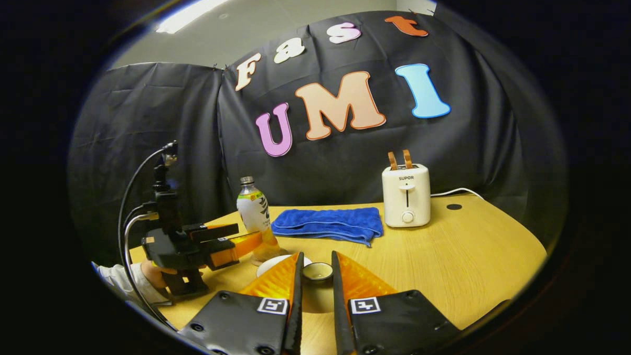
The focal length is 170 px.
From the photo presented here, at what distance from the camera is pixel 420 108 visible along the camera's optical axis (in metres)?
0.55

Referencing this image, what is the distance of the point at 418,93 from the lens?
1.753ft

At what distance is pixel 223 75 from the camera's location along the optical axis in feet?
4.74

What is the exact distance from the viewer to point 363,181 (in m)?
0.77

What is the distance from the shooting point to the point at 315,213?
0.54m

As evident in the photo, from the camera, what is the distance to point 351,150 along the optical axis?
780mm

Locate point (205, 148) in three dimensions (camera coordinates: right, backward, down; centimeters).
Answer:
(-100.9, -127.7, -30.6)

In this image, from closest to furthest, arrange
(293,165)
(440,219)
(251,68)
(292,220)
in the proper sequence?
(440,219) < (292,220) < (293,165) < (251,68)

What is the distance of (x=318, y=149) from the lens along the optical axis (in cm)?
87.4

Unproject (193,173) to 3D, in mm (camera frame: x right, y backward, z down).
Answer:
(-1056, -1169, -44)

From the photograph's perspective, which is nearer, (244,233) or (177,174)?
(244,233)

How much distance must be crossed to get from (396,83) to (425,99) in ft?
0.55

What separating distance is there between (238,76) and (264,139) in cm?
100.0

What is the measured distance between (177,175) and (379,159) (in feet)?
4.88

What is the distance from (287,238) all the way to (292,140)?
0.68m

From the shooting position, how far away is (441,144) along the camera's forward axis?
516 mm

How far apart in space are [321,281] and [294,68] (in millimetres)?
1237

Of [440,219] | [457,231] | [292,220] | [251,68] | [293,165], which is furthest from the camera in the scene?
[251,68]

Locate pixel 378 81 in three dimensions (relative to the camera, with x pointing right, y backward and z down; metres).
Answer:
(0.302, -0.643, -0.529)

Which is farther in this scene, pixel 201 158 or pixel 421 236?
pixel 201 158

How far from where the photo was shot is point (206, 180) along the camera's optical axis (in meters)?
1.25

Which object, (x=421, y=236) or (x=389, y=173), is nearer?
(x=421, y=236)

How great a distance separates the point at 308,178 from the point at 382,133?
1.566 ft
